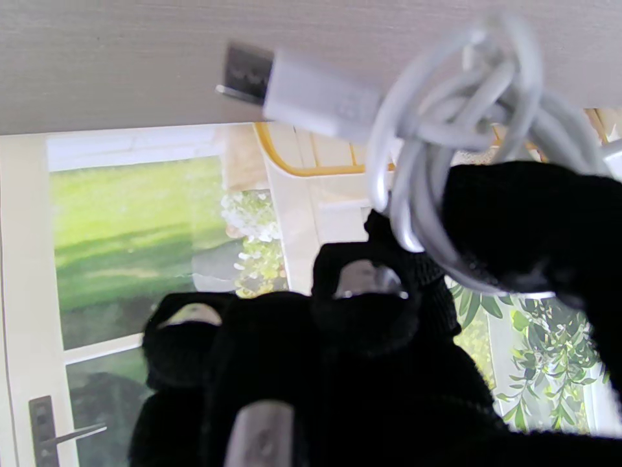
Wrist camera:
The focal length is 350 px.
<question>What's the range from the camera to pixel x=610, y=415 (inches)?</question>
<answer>Around 26.0 in.</answer>
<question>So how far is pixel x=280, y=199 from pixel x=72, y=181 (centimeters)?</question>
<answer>Estimated: 20.8 cm.</answer>
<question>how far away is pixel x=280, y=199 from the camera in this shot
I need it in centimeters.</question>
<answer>Maybe 41.7 cm.</answer>
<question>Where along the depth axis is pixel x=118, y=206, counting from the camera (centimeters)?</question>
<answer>Pixel x=118, y=206 sits about 36.3 cm away.</answer>
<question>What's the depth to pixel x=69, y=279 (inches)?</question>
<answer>13.3 in, roughly.</answer>
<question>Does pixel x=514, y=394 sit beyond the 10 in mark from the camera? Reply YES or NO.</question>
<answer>YES.</answer>
